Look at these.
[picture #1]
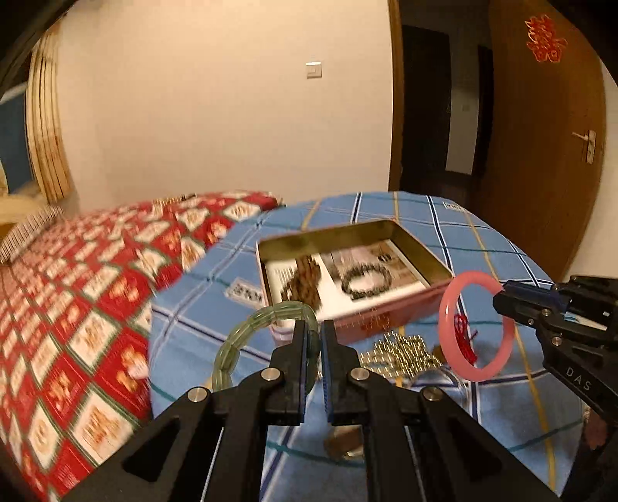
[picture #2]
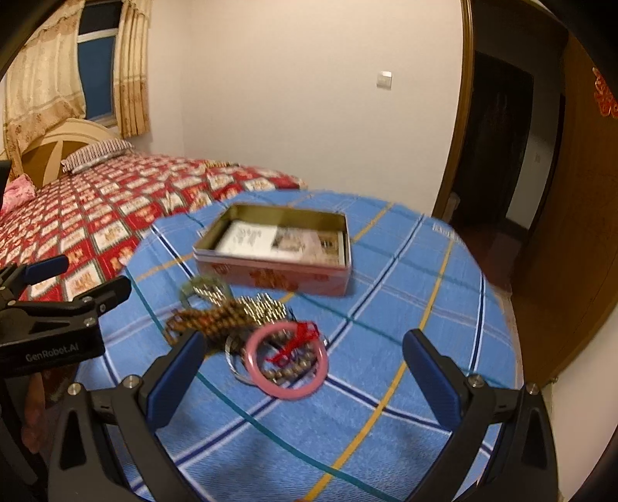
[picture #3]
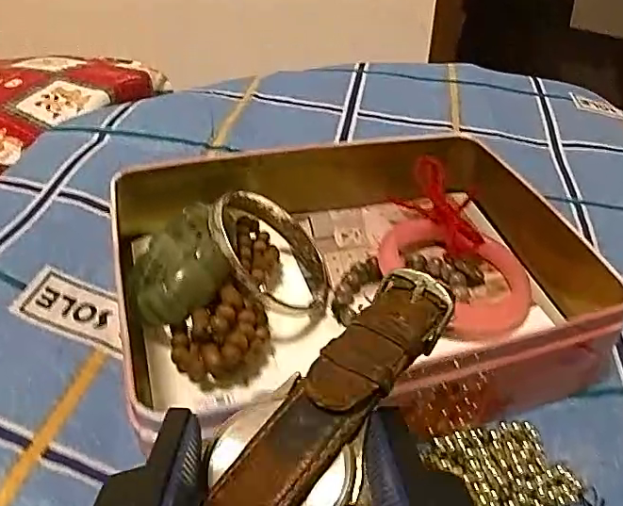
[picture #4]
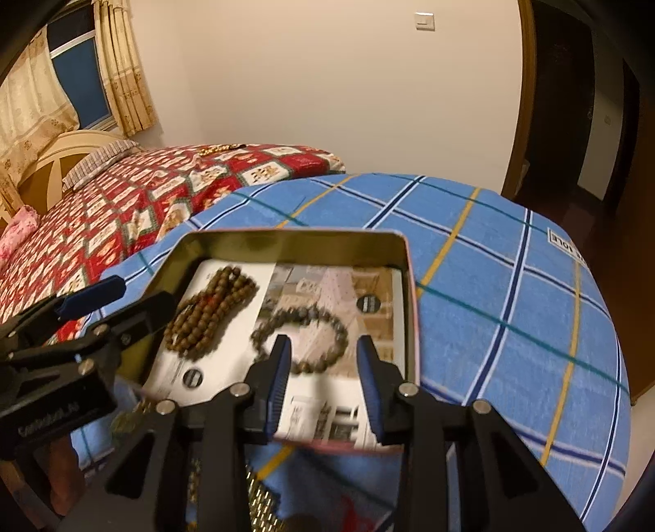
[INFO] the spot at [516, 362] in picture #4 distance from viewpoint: 0.133m.
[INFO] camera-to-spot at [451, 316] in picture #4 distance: 0.172m.
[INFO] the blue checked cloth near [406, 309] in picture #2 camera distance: 0.270m.
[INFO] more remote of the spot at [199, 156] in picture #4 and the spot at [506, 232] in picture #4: The spot at [199, 156] in picture #4.
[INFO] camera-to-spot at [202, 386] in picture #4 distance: 0.155m.
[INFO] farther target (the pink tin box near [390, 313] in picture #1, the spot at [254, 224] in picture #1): The spot at [254, 224] in picture #1.
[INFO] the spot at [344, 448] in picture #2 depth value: 0.140m.
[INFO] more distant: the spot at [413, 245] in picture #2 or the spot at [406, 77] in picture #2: The spot at [406, 77] in picture #2.
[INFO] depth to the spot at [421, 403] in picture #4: 0.069m.
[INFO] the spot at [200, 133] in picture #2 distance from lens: 1.859m.
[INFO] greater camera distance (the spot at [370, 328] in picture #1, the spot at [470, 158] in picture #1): The spot at [470, 158] in picture #1.
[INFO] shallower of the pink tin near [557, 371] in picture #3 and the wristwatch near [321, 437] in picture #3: The wristwatch.
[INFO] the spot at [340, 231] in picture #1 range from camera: 0.324m.
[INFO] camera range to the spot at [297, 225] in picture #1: 0.393m.
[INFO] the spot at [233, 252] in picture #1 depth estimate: 0.334m.
